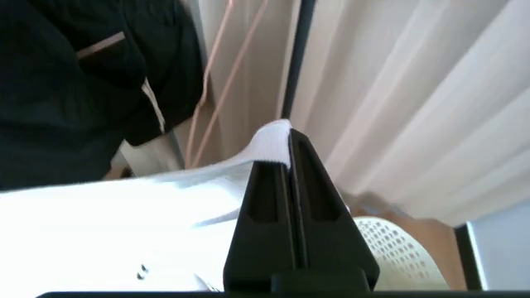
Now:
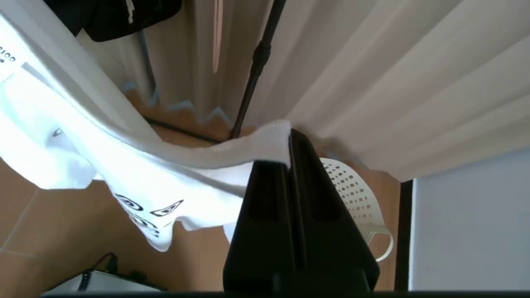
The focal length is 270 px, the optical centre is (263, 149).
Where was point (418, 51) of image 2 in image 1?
[431, 104]
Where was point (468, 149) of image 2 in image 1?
[519, 184]
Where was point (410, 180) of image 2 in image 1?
[463, 224]
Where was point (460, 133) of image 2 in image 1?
[503, 170]
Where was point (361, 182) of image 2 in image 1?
[408, 237]
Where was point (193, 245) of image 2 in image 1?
out of view
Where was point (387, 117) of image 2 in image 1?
[419, 165]
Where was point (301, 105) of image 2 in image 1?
[328, 167]
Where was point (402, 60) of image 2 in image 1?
[418, 114]
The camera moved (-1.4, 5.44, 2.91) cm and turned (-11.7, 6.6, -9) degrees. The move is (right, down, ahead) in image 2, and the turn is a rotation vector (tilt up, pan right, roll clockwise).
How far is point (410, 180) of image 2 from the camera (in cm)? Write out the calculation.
In image 1: (463, 224)
Lens distortion: small
With the camera's turn undone = (463, 224) rotated by (11.7, -6.6, 9) degrees = (403, 189)
Parallax in y = 189 − 180 = 9 px, too small to triangulate
Depth by eye ≈ 142.4 cm
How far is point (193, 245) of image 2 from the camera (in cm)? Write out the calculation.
In image 1: out of view, so can't triangulate
Depth by eye ≈ 115.2 cm
